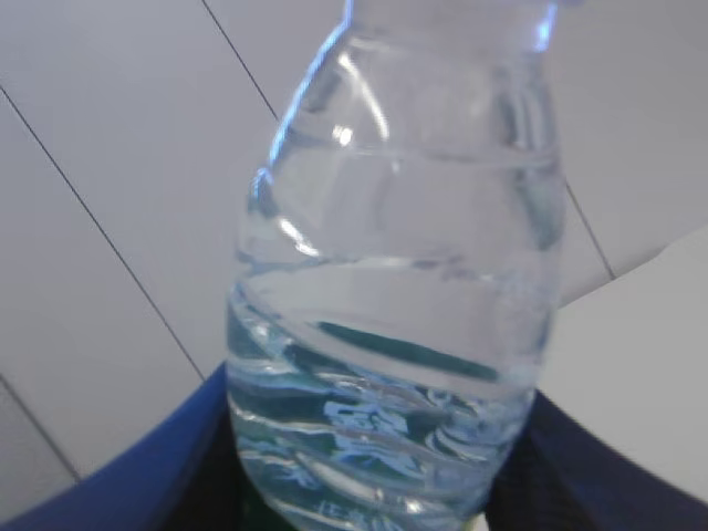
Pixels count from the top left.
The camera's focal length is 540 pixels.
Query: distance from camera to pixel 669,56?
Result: 917 millimeters
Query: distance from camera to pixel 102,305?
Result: 815 millimeters
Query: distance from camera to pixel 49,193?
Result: 779 millimeters
